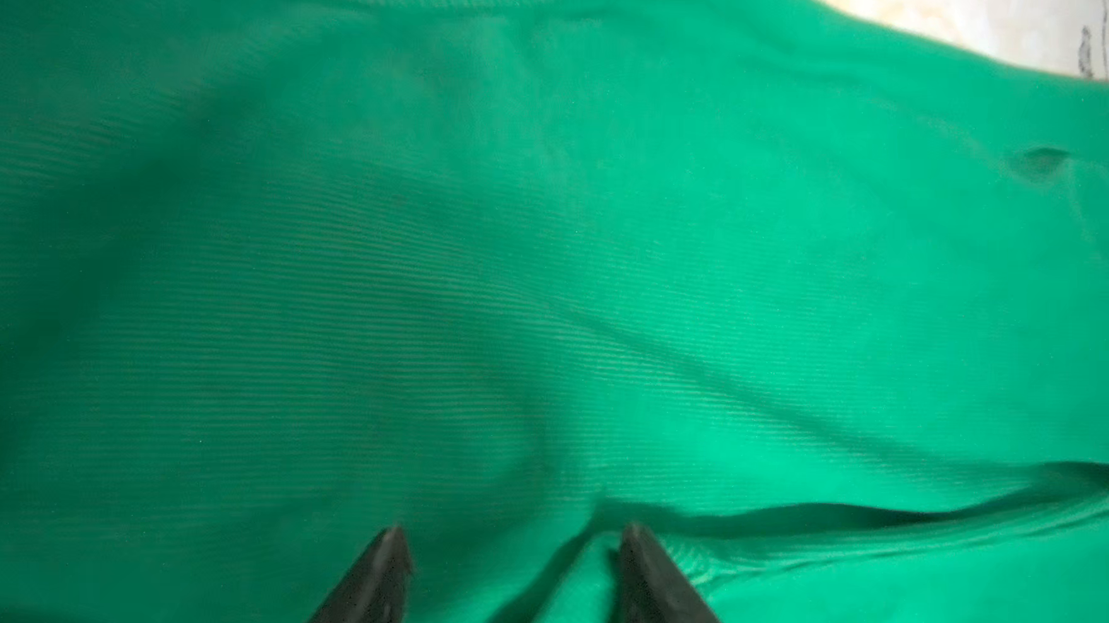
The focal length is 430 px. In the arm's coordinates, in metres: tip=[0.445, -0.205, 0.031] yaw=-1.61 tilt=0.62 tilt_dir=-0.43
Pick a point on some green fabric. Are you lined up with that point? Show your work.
Green fabric: pixel (510, 245)
Going straight down, the gripper lands at: (491, 530)
Offset right in the picture ≈ 0.004 m
Offset up in the picture ≈ 0.069 m
Picture right, in the arm's axes = (cos(yaw), sin(yaw)) = (cos(-1.61), sin(-1.61)) = (-0.039, -0.999)
Picture up, in the arm's axes = (-sin(yaw), cos(yaw)) = (0.999, -0.039)
Move = offset right × picture right + offset up × picture up = 0.004 × (-0.039, -0.999) + 0.069 × (0.999, -0.039) = (0.069, -0.007) m
New position = tip + move = (0.445, -0.205) + (0.069, -0.007) = (0.514, -0.212) m
Distance to move = √(0.069² + (-0.007)²) = 0.069 m
Lined up (within 0.02 m)? 0.069 ≥ 0.02, so no
